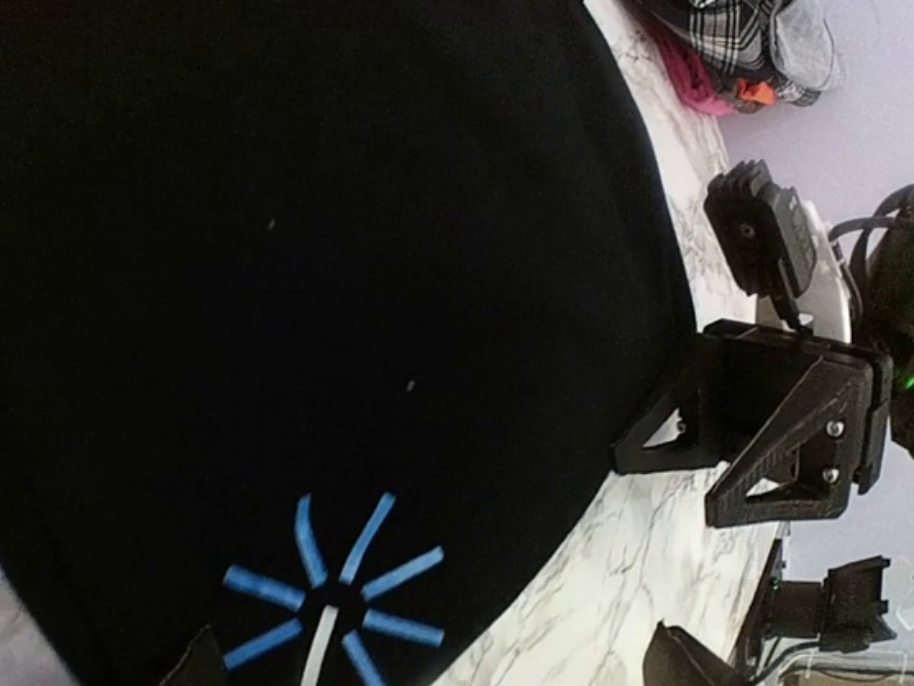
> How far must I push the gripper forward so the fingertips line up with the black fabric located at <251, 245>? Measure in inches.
Around 2.1 in forward.
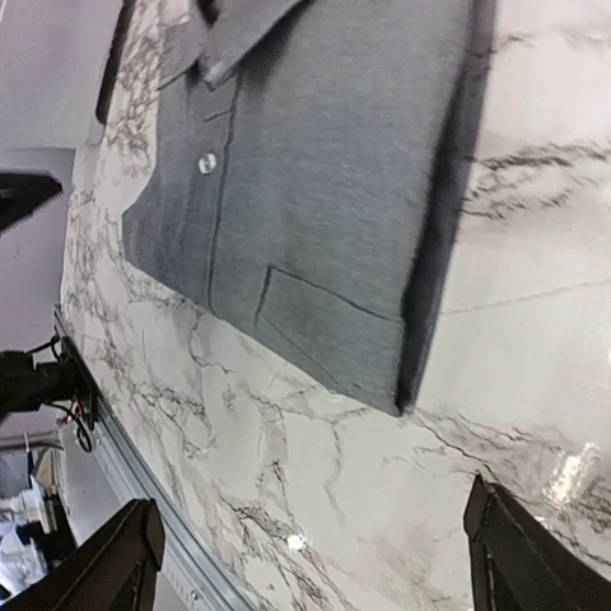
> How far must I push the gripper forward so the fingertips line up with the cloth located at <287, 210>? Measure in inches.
Around 5.1 in forward.
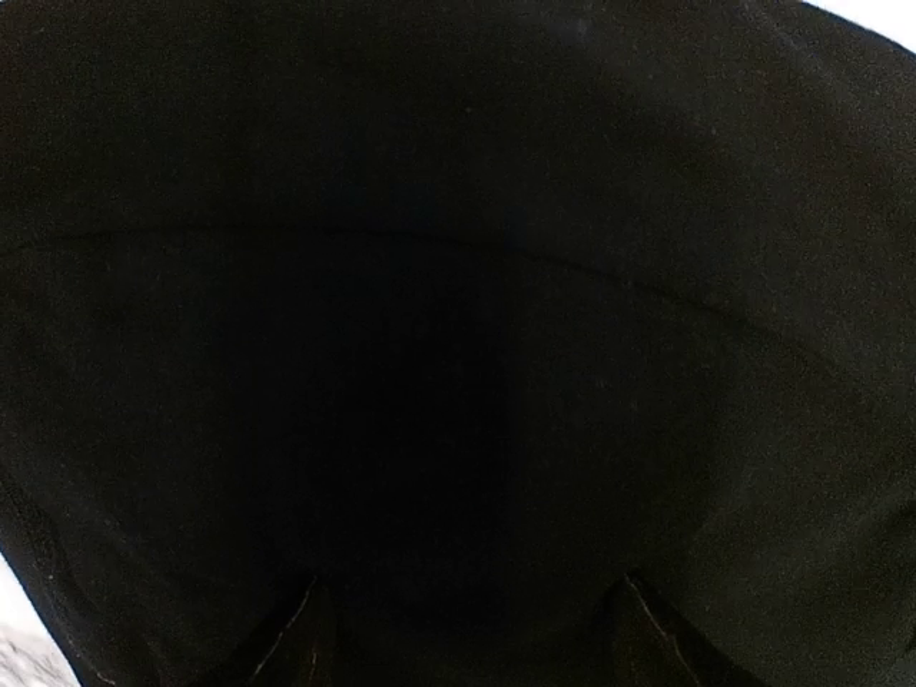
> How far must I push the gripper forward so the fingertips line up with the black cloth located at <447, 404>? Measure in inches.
Around 0.6 in forward.
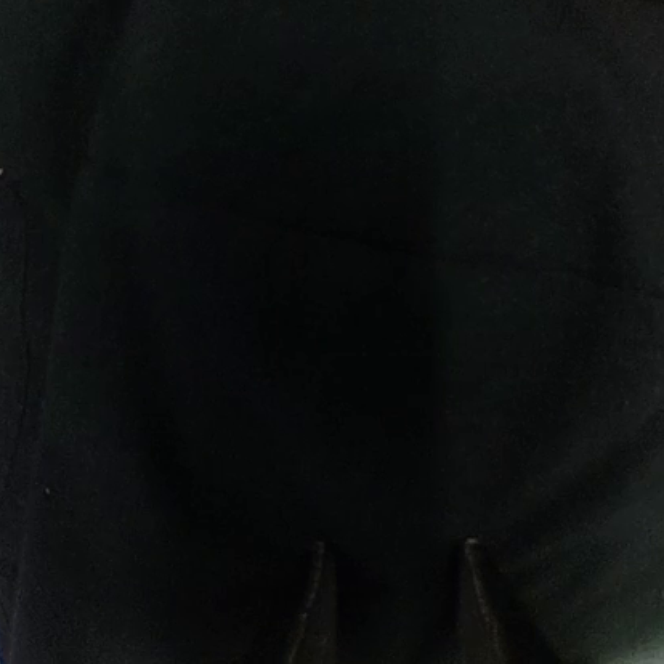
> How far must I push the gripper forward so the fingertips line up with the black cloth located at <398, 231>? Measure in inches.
Around 0.8 in forward.
